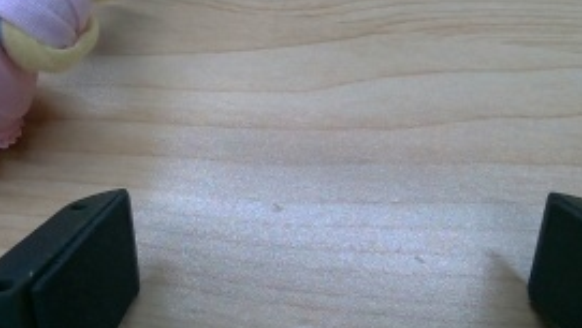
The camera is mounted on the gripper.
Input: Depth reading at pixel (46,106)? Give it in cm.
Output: 12.2
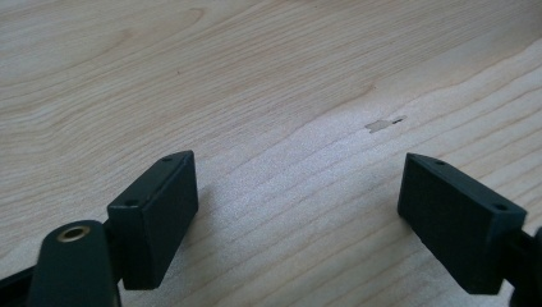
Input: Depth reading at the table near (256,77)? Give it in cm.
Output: 13.6
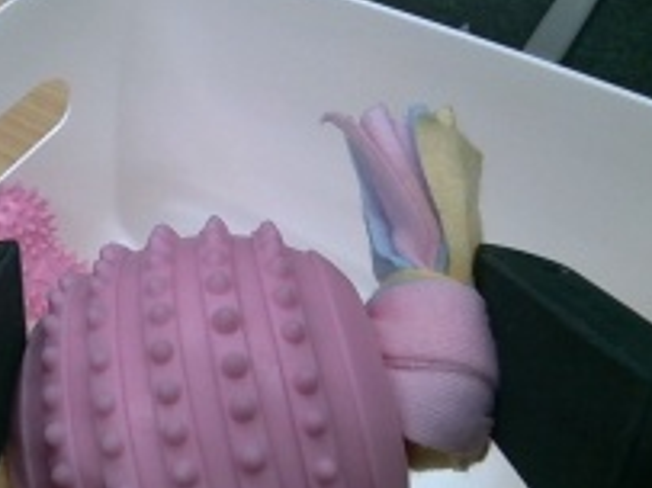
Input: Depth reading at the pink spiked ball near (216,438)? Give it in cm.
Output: 6.8
